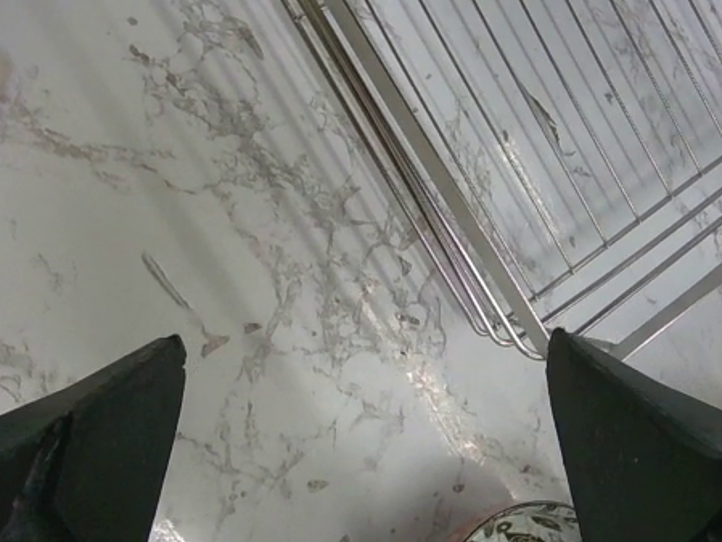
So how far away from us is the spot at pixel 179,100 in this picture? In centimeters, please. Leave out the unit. 32.6
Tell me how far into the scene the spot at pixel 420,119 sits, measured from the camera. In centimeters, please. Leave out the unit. 36.6
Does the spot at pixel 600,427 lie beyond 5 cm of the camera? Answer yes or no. Yes
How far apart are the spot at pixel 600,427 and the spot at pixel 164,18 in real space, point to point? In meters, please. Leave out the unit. 0.304
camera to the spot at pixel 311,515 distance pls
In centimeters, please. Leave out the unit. 33.0
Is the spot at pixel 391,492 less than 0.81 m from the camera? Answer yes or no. Yes
